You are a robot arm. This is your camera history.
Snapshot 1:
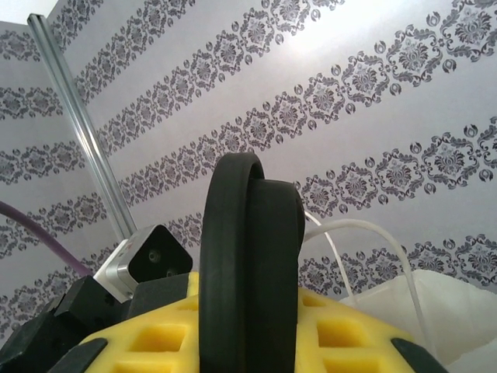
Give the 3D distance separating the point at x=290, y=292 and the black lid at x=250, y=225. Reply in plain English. Around 17 mm, point to point.
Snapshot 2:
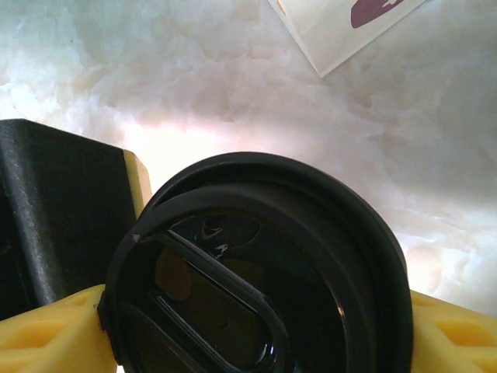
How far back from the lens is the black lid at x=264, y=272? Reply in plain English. Estimated at 76 mm.
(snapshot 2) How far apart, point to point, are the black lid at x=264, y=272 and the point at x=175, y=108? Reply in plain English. They're about 181 mm apart.
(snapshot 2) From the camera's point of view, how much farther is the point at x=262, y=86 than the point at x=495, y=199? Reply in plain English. 48 mm, approximately.
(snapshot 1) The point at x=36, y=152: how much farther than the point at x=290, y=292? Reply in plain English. 602 mm.
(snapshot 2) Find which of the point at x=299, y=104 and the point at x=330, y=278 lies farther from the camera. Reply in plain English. I'd go with the point at x=299, y=104.
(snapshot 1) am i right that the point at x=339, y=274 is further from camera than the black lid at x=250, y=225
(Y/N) Y
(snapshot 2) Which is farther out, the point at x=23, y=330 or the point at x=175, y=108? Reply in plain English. The point at x=175, y=108, it's more distant.
